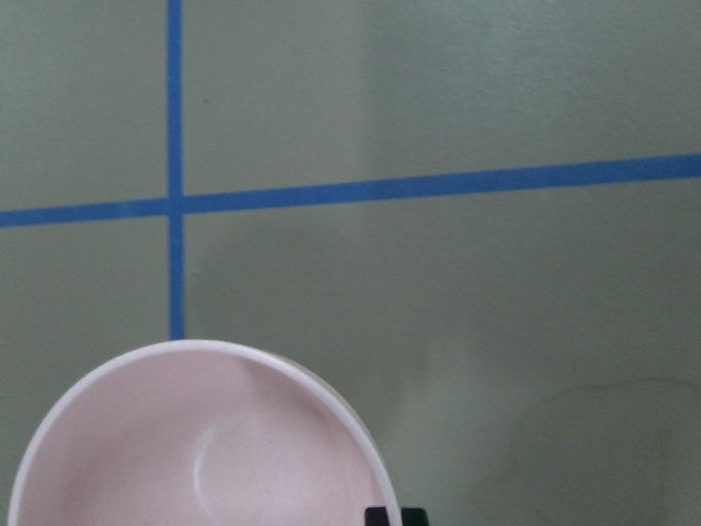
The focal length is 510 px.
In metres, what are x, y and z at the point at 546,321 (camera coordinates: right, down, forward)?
(0.088, 0.027, 0.228)

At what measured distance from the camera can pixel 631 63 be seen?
22.2 centimetres

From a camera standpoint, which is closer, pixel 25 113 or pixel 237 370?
pixel 237 370

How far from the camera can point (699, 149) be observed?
0.697ft

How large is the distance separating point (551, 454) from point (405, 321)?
0.087 meters

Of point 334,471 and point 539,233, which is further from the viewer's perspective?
point 539,233

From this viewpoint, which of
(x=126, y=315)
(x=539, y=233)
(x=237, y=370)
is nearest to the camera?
(x=237, y=370)

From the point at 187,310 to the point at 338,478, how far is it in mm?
140

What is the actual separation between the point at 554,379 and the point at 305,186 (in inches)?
6.02

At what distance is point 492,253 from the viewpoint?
23.7 centimetres

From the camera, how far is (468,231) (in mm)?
242

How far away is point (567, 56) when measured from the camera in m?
0.230

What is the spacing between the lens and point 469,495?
23.6 cm

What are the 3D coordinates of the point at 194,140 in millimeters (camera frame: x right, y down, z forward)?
(-89, -68, 287)

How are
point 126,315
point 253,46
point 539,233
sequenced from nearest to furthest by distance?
point 539,233 < point 253,46 < point 126,315

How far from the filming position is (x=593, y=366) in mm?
221

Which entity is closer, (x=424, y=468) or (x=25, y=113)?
(x=424, y=468)

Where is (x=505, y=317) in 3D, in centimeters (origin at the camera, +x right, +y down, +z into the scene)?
(7.1, 2.6, 23.3)

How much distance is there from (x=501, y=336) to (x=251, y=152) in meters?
0.161

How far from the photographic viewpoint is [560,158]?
0.749ft

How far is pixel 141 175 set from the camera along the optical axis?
30.3 cm

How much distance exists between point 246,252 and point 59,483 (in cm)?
13.9

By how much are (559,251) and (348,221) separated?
10.1cm
